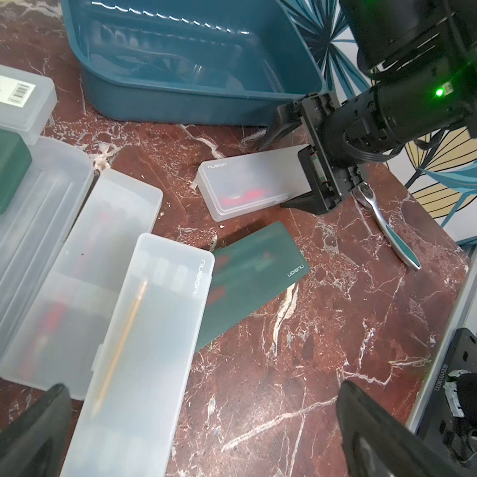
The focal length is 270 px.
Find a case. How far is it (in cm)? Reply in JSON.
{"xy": [248, 183], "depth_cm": 34.8}
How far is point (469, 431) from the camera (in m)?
0.307
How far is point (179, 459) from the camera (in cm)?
22.9
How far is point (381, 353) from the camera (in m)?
0.338
